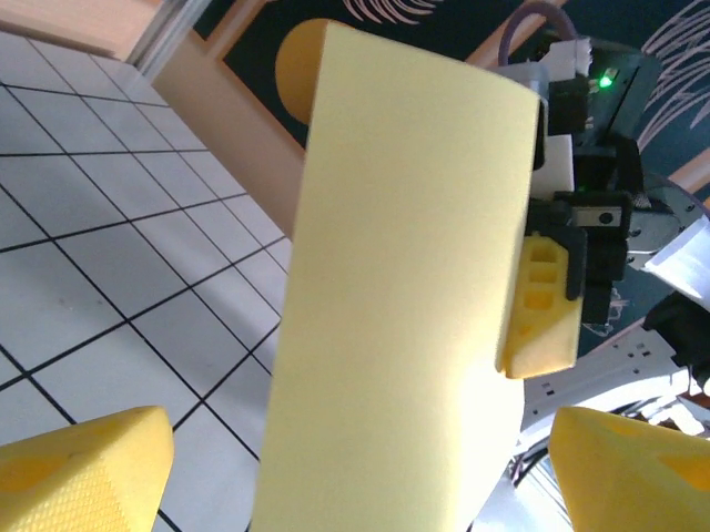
i need the depth for point (601,238)
Answer in centimetres. Leave out the unit.
21.6
From where this photo was taken, how far away is point (579,215)? Answer in centimetres. Leave out the unit.
21.1
Tell me how far into the scene point (212,40) sits, measured from the camera. Answer in centimetres. Leave out the unit.
78.7
Compute the depth of point (56,436) in camera coordinates. Answer in centimetres. Leave out the unit.
7.7
What distance is point (178,397) from the camera at? Answer in centimetres. Leave out the unit.
38.5
